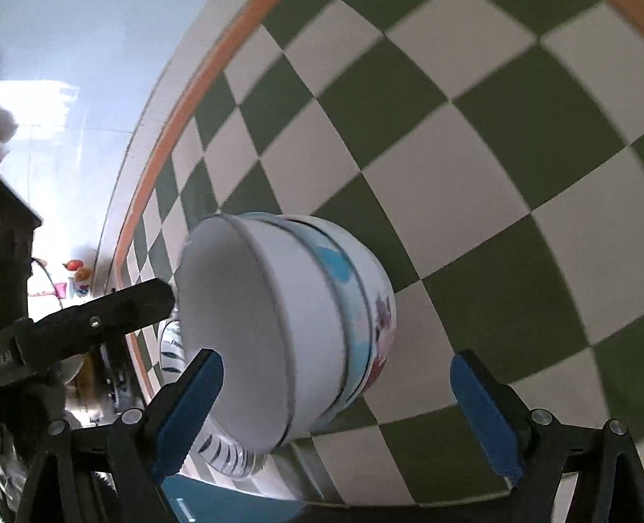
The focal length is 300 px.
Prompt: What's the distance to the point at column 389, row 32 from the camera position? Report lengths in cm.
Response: 17.2cm from the camera.

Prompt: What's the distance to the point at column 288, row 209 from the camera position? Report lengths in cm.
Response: Estimated at 24.4cm.

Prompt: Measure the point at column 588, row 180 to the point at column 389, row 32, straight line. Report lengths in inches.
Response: roughly 6.6in

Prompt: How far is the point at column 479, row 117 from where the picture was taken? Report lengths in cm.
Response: The camera is 14.4cm from the point at column 479, row 117.

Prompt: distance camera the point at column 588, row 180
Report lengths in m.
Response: 0.109m.

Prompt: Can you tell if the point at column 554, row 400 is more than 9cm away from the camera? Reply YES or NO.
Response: YES

